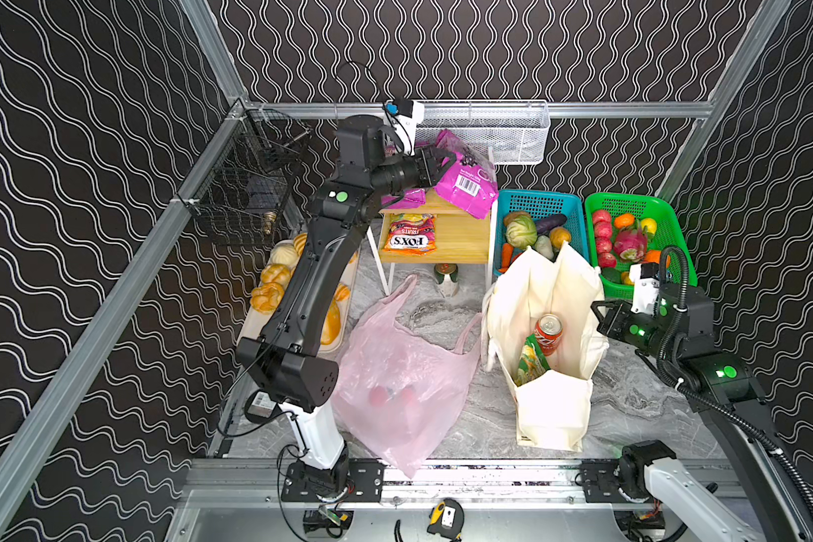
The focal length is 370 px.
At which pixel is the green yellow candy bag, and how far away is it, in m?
(533, 363), 0.823 m
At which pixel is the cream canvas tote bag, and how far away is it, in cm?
(552, 410), 66.5 cm
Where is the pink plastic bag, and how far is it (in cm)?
(405, 389), 88.2 cm
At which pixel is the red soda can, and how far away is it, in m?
(549, 327), 0.862 m
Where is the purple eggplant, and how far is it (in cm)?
(543, 226), 115.8 cm
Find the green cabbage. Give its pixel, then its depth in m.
(521, 232), 1.069 m
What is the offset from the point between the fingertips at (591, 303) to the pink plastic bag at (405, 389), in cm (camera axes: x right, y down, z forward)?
-38.6, 22.1, 15.3
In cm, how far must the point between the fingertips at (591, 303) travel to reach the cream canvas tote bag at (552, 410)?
21.7
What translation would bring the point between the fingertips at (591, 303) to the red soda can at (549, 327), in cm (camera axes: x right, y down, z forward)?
-5.0, 7.1, 13.2
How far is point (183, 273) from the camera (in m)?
0.744
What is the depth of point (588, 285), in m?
0.763
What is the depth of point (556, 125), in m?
1.012
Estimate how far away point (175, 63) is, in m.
0.736
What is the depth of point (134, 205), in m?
0.632
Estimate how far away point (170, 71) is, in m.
0.717
